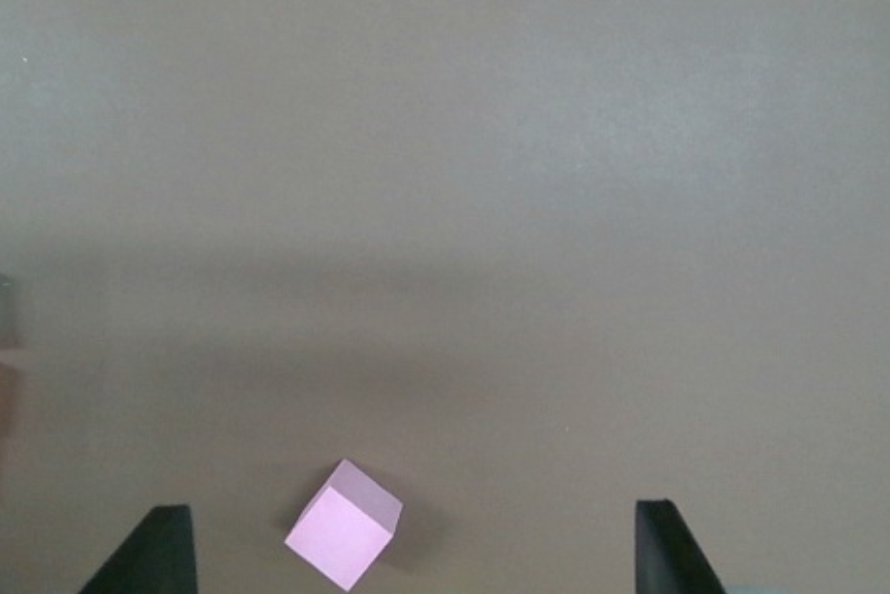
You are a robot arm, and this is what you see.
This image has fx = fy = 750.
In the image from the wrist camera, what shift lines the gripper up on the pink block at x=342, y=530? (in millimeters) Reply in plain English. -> About 80 mm to the left and 209 mm down.
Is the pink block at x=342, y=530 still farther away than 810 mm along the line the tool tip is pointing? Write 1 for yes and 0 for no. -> 0
